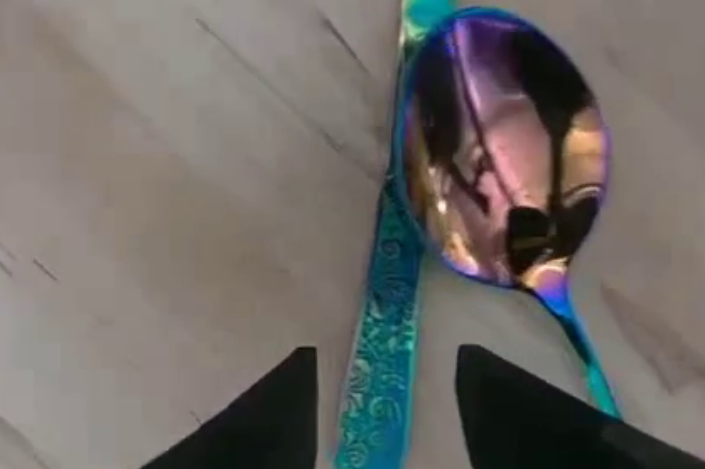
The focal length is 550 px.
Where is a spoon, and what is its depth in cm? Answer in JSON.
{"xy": [501, 134], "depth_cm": 11.3}
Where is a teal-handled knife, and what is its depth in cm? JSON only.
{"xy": [376, 393], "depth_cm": 14.6}
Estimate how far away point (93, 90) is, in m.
0.13
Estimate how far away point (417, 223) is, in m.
0.12
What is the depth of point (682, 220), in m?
0.13
